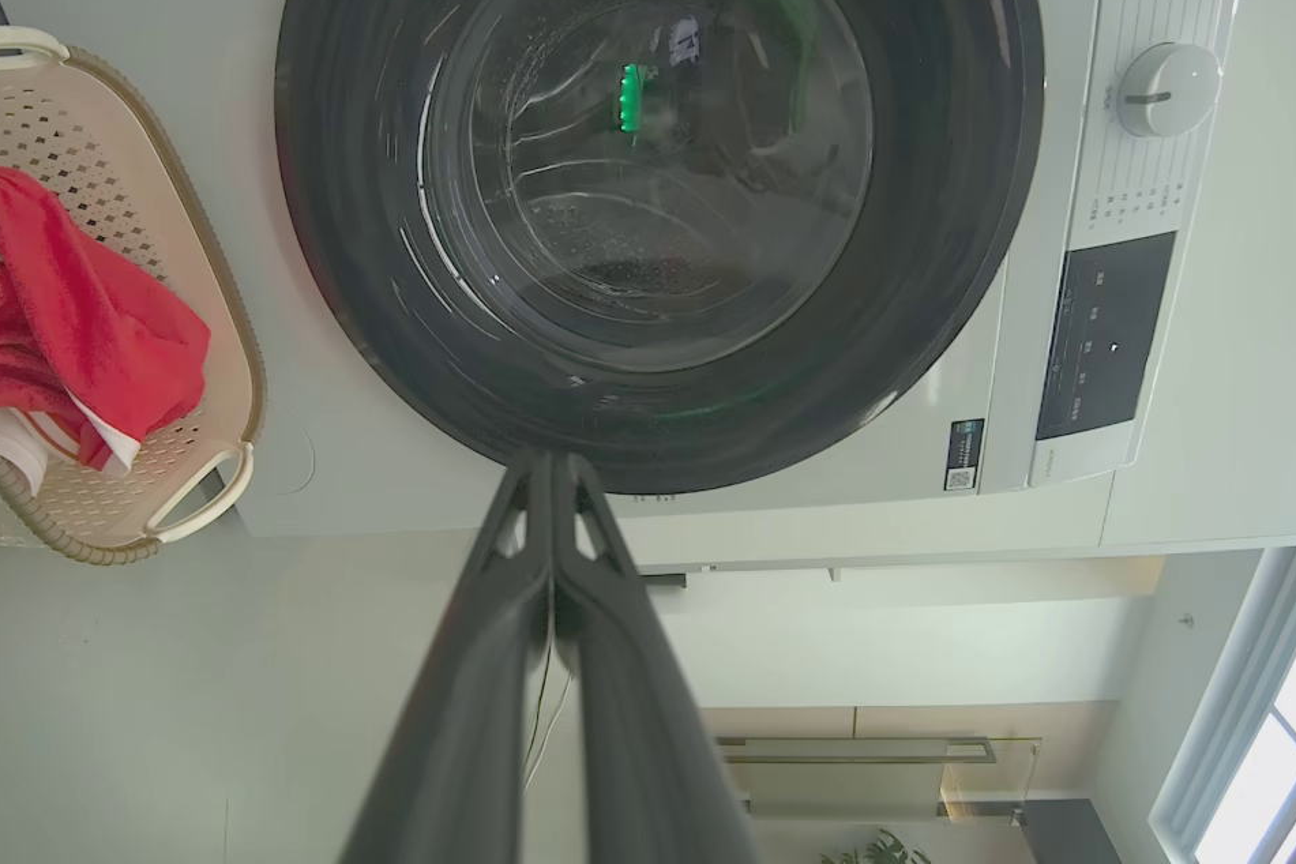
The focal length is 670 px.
Would a 130 millimetres slot accommodate the dial at <1168, 89> widthwise?
Yep.
